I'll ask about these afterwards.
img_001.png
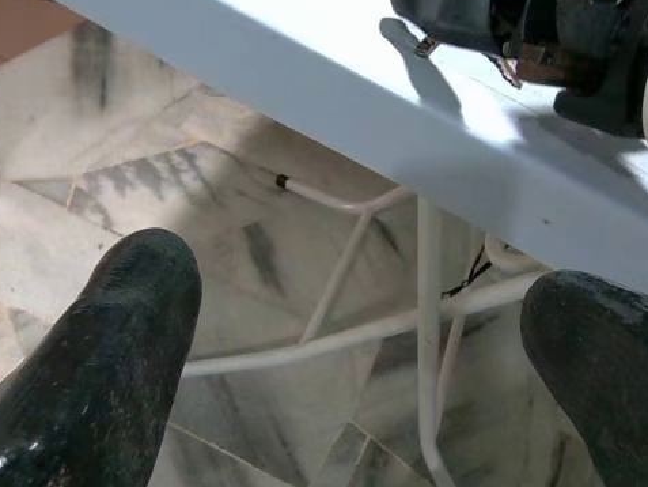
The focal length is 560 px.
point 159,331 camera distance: 78 mm.
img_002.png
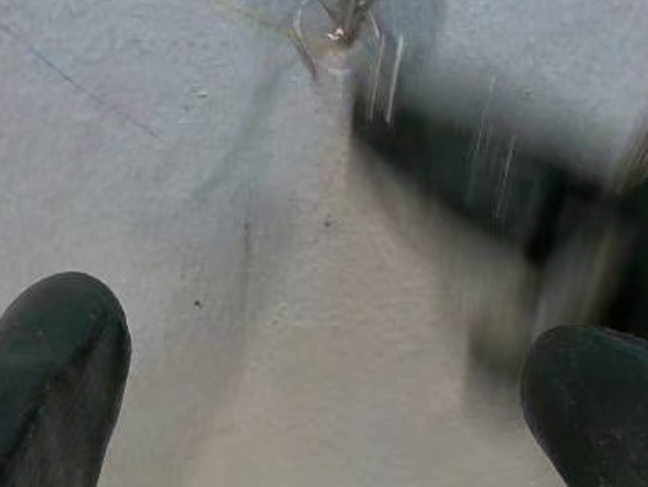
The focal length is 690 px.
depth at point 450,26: 213 mm.
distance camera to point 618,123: 235 mm.
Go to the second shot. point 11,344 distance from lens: 76 mm.
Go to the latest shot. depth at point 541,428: 103 mm.
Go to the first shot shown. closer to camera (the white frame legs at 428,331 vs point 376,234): The white frame legs at 428,331.
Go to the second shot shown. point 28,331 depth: 79 mm.
